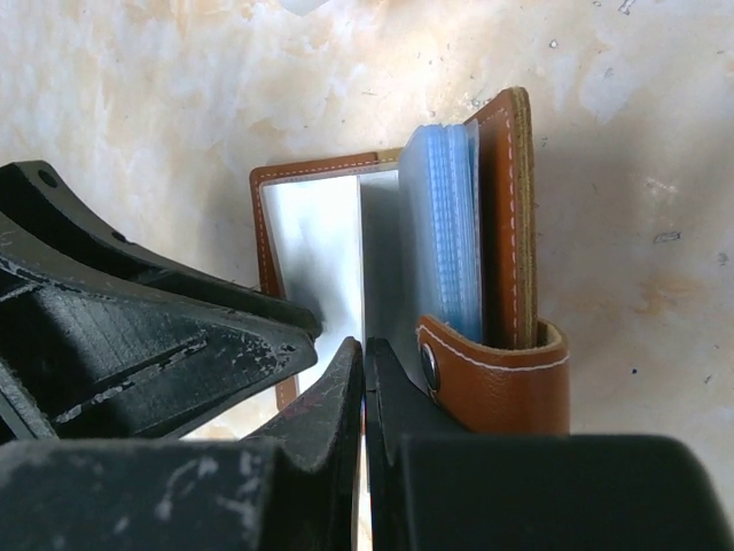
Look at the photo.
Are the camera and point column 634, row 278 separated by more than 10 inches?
No.

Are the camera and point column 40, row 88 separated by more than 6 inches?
Yes.

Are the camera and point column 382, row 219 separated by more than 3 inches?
Yes.

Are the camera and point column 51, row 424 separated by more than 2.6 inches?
Yes.

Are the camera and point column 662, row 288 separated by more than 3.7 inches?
Yes.

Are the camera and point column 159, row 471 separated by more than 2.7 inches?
No.

